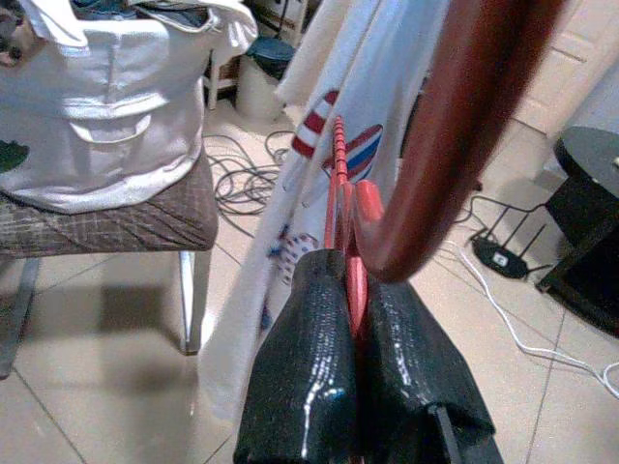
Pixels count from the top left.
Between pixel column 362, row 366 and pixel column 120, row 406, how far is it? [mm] approx 861 millimetres
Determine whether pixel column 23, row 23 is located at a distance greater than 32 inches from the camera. Nope.
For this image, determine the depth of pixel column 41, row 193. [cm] Approximately 53.3 centimetres.
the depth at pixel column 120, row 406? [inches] Pixel column 120, row 406 sits about 30.2 inches away.
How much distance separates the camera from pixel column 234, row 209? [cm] That's 122.9 centimetres.
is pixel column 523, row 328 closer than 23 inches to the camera Nope.
